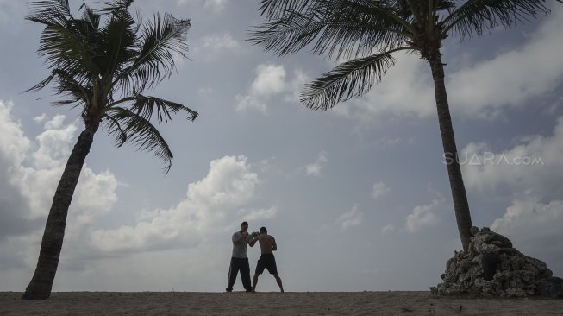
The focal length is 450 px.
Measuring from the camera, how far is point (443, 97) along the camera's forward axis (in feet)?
31.2

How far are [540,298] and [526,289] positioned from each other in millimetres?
269

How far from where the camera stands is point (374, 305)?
7445 mm

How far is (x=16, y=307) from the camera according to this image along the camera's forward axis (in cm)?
809

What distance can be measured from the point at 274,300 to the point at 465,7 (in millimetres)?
7539

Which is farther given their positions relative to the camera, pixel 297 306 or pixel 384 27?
pixel 384 27

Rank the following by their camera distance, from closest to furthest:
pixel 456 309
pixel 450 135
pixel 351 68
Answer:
pixel 456 309, pixel 450 135, pixel 351 68

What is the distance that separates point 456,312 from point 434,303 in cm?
105

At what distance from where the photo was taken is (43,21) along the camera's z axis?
10617 millimetres

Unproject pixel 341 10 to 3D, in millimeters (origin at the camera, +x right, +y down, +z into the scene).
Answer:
(1336, -3254, 9969)

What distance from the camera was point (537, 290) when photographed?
8070 mm

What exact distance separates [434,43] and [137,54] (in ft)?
24.4

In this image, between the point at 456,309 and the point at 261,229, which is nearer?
the point at 456,309

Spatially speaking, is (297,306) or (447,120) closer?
(297,306)

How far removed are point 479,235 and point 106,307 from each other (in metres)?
7.25

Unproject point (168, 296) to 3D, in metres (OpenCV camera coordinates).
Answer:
(-2.45, 3.00, 9.75)

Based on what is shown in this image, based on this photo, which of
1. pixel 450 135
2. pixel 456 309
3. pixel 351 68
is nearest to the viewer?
pixel 456 309

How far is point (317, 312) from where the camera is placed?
698 centimetres

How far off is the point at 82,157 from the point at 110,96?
6.49 feet

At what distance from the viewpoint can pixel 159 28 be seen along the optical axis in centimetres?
1204

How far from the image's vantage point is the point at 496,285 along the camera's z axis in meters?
8.20

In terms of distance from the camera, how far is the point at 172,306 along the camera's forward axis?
8031 millimetres

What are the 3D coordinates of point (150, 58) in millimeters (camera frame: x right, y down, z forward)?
(-3529, -2681, 12125)
